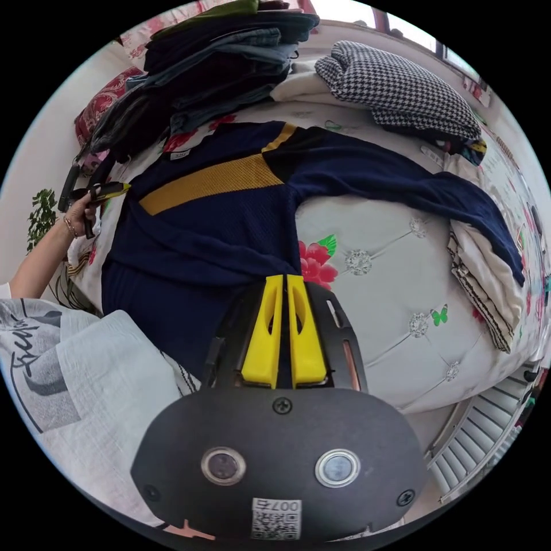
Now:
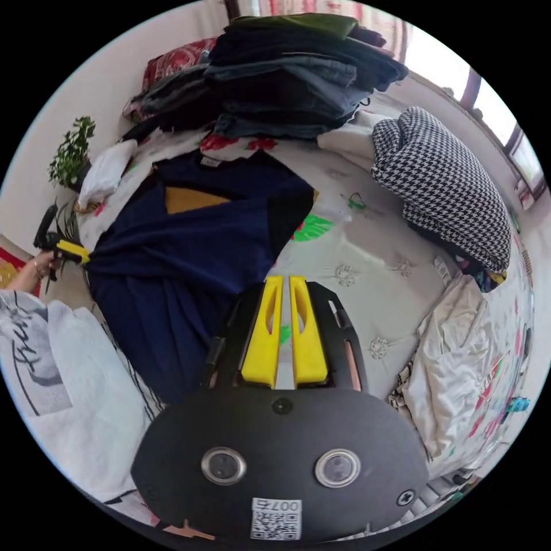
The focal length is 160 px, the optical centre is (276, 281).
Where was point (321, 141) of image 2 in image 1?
[275, 95]
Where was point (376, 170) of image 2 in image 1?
[336, 91]
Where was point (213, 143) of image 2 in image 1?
[175, 142]
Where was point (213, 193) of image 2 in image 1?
[195, 170]
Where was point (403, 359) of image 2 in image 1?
[445, 236]
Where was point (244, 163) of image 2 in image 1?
[212, 139]
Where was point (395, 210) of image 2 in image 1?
[367, 120]
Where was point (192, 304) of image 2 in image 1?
[222, 264]
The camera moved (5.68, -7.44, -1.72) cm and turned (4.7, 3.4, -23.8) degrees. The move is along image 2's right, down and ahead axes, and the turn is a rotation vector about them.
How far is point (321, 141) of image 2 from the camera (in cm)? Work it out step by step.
Same point in image 1: (275, 95)
Lens distortion: too large to triangulate
Estimated depth ≈ 29.5 cm
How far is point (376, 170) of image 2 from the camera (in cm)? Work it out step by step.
Same point in image 1: (336, 91)
Lens distortion: too large to triangulate
Estimated depth ≈ 19.6 cm
